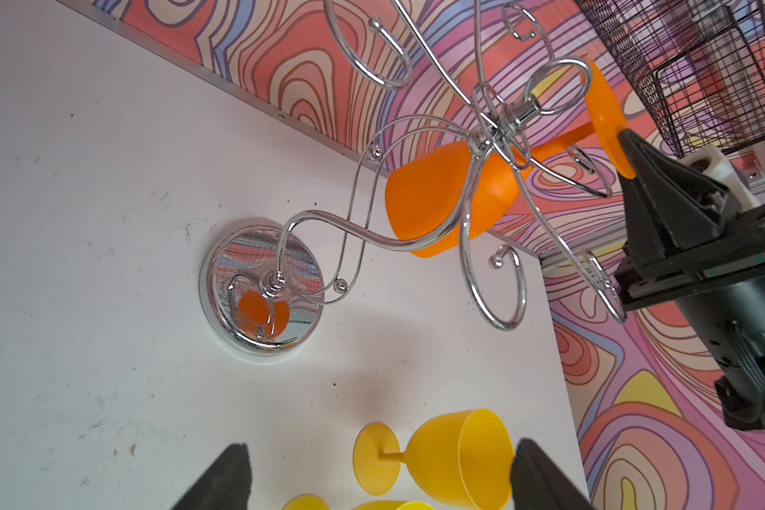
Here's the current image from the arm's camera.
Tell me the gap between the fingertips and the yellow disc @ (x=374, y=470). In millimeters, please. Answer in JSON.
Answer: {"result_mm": 407}
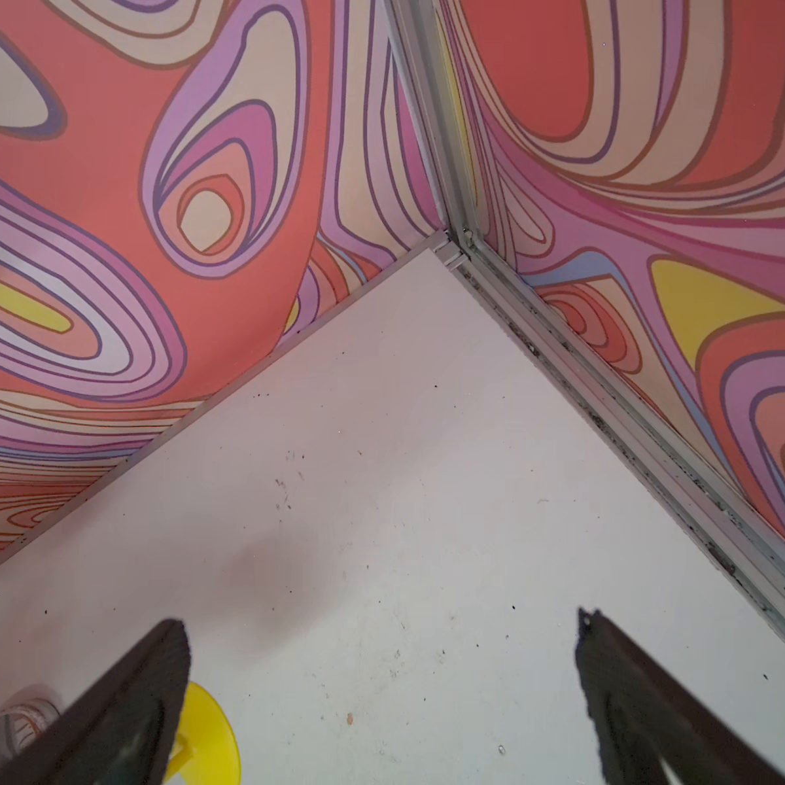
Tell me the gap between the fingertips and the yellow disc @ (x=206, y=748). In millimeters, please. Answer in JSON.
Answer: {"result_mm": 255}
